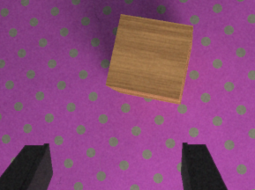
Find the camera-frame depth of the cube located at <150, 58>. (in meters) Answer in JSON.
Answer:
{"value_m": 0.226}
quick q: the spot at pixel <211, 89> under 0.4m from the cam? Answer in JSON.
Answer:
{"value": true}
